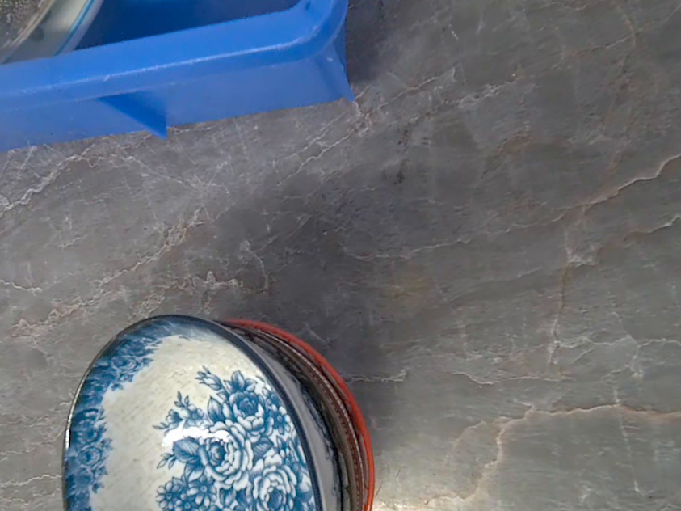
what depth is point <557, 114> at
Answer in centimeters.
26.1 centimeters.
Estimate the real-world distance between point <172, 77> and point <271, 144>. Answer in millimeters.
92 millimeters.
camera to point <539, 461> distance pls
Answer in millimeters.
252 millimeters.
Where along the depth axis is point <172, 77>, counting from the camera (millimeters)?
196 millimeters.
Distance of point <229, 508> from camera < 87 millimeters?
No.
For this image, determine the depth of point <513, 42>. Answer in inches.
10.5 inches.
